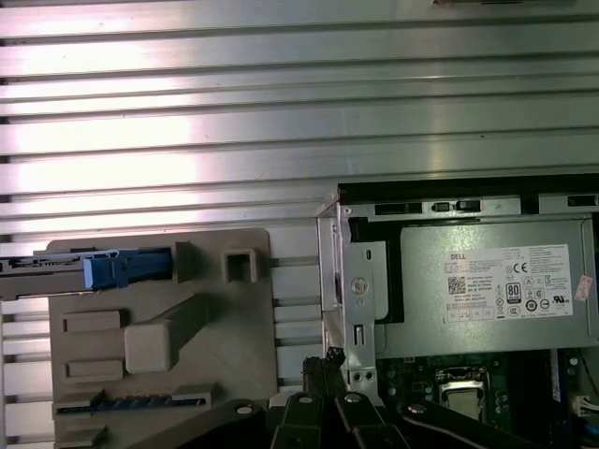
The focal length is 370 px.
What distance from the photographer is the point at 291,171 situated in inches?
14.77

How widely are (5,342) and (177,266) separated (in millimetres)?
205

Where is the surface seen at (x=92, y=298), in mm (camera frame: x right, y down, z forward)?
(-202, 68, 357)

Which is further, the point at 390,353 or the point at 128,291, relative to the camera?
the point at 128,291

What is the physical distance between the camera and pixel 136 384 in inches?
14.12

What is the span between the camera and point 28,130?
371 mm

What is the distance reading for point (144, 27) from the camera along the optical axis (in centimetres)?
37.4

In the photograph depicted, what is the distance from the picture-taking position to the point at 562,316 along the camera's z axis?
0.712 feet

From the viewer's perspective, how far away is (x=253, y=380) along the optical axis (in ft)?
1.190

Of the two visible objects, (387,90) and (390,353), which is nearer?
(390,353)

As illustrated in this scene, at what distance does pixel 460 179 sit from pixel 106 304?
33.3cm

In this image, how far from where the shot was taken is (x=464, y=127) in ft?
1.249

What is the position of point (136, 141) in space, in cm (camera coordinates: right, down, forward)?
(-16.5, -8.8, 37.2)

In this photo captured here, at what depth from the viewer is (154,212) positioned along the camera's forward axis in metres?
0.372

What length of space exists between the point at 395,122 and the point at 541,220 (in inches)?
7.79

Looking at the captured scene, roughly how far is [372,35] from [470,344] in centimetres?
31.5

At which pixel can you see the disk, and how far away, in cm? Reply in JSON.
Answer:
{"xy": [55, 270], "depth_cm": 21.4}

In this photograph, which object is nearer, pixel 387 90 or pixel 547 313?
pixel 547 313
